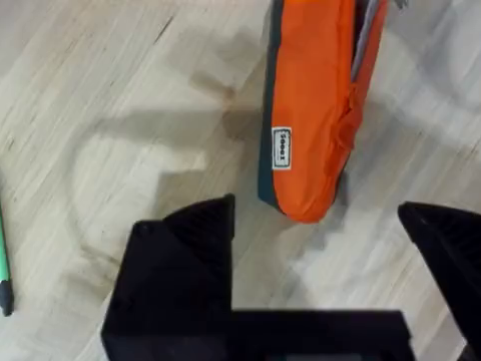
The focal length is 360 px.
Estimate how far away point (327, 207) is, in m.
0.305
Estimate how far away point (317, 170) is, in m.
0.285
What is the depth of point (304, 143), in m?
0.296
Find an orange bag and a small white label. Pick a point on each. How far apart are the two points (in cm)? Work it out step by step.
Orange bag: pixel (326, 30), depth ≈ 28.1 cm
Small white label: pixel (282, 131), depth ≈ 31.8 cm
Offset across the image ≈ 7.8 cm
Depth offset = 31.8 − 28.1 = 3.7 cm
Straight-line distance = √(offset across the image² + depth offset²) = √(7.8² + 3.7²) = 8.6 cm
